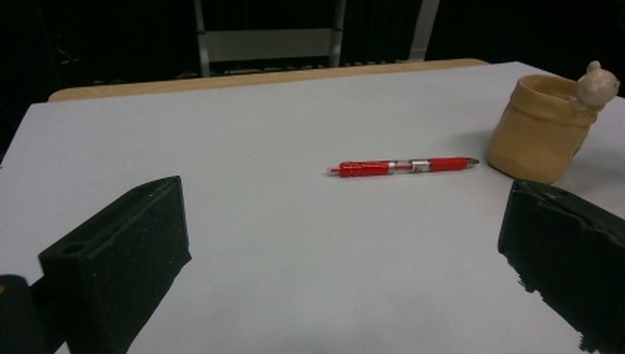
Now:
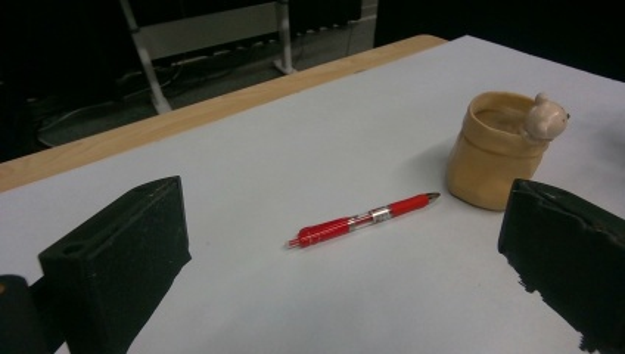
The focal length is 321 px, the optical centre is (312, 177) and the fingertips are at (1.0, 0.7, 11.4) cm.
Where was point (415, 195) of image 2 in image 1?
[456, 157]
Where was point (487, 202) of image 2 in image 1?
[525, 172]
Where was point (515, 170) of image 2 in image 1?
[560, 138]
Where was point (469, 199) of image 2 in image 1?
[506, 170]
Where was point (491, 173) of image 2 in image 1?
[535, 140]
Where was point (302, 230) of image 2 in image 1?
[344, 163]
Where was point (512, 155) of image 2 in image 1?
[558, 122]
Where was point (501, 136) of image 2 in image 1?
[549, 101]
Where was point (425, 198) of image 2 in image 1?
[464, 161]
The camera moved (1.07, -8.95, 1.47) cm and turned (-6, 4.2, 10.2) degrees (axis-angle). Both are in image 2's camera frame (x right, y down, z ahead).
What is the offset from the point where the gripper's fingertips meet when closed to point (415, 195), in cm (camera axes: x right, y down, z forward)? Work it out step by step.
In image 1: (456, 157)
Lens distortion: small
Without the rotation = (456, 157) rotated by (6, -4.2, -10.2) degrees = (422, 101)
Disparity in y = 101 − 195 = -94 px
Pixels from centre = 101 − 177 = -76 px
Depth = (focal length × move down − pixels from centre × move ahead) / disparity = (321 × (-8.95) − (-76) × 1.47) / (-94) = (-2872.95 − (-111.72)) / (-94) = -2761.23 / (-94) = 29.4 cm
Right of the camera = (x − centre x) × depth / focal length = (415 − 312) × 29.4 / 321 = 9.4 cm
Down from the camera = (y − centre y) × depth / focal length = (195 − 177) × 29.4 / 321 = 1.6 cm
From the fingertips = (right, down, depth) − fingertips = (9.4, 1.6, 29.4) − (1.0, 0.7, 11.4) = (8.4, 0.9, 18.0) cm
Between the fingers? no
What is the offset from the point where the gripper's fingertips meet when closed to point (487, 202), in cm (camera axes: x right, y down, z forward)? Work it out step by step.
In image 1: (525, 172)
Lens distortion: small
Without the rotation = (525, 172) rotated by (6, -4.2, -10.2) degrees = (488, 105)
Disparity in y = 105 − 202 = -97 px
Pixels from centre = 105 − 177 = -72 px
Depth = (focal length × move down − pixels from centre × move ahead) / disparity = (321 × (-8.95) − (-72) × 1.47) / (-97) = (-2872.95 − (-105.84)) / (-97) = -2767.11 / (-97) = 28.5 cm
Right of the camera = (x − centre x) × depth / focal length = (487 − 312) × 28.5 / 321 = 15.5 cm
Down from the camera = (y − centre y) × depth / focal length = (202 − 177) × 28.5 / 321 = 2.2 cm
From the fingertips = (right, down, depth) − fingertips = (15.5, 2.2, 28.5) − (1.0, 0.7, 11.4) = (14.5, 1.5, 17.1) cm
Between the fingers? no
